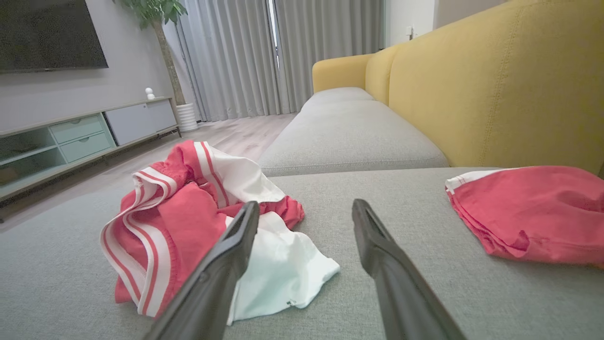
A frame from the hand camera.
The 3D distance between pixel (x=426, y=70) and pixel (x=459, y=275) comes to 84.9 centimetres.
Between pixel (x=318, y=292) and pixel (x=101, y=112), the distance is 256.9 centimetres.
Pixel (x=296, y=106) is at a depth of 365.7 centimetres.
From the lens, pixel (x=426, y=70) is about 82.5 centimetres away.
